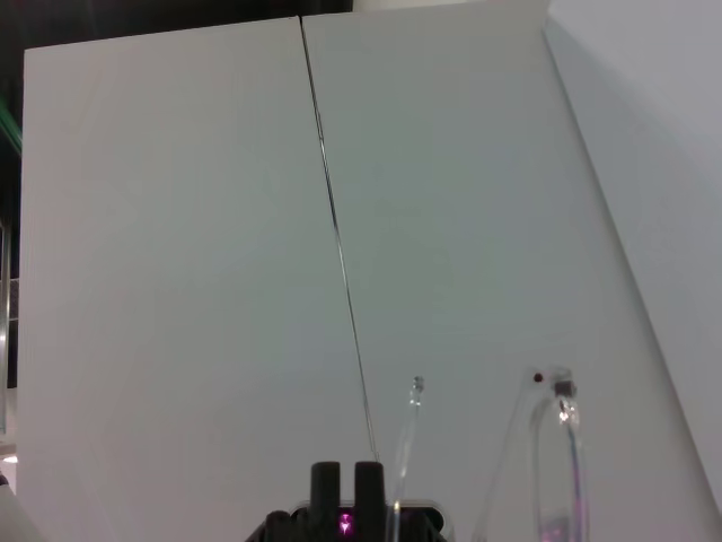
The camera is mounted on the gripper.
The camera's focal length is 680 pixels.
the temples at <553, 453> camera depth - 31.0 inches
